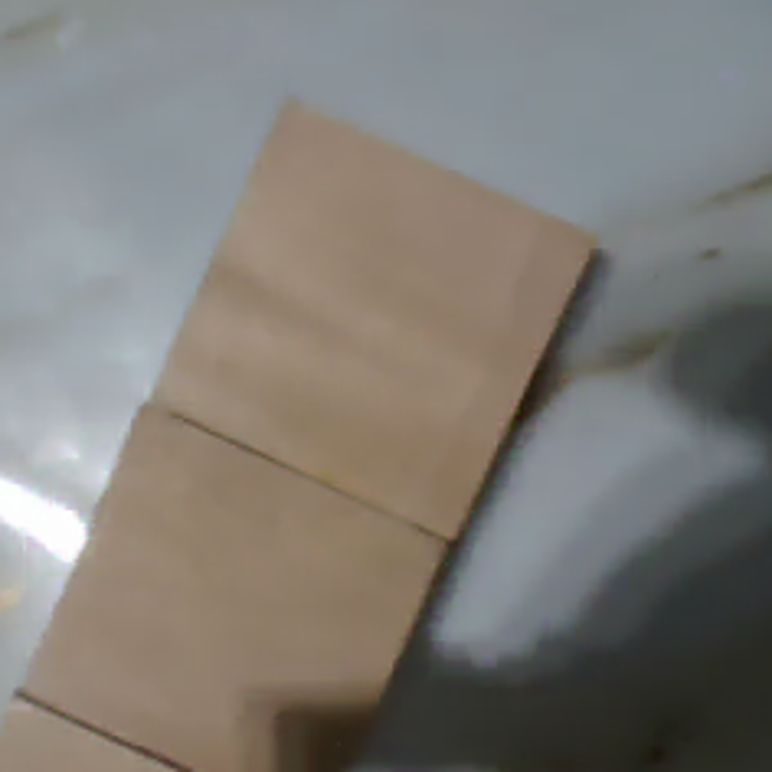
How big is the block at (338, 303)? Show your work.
Real size ≈ 5.9 cm
Opposite edges: (220, 249), (526, 390)
Size in pixels = √((526 − 220)² + (390 − 249)²) = 337 px
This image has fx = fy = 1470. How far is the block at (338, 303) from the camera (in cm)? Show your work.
Depth = focal length × real size ÷ size in pixels = 1470 × 5.9 ÷ 337 = 25.7 cm
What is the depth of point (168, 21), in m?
0.318
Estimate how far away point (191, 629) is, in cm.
26.6
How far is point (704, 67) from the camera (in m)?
0.309
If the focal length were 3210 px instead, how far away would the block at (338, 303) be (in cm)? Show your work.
Depth = focal length × real size ÷ size in pixels = 3210 × 5.9 ÷ 337 = 56.2 cm
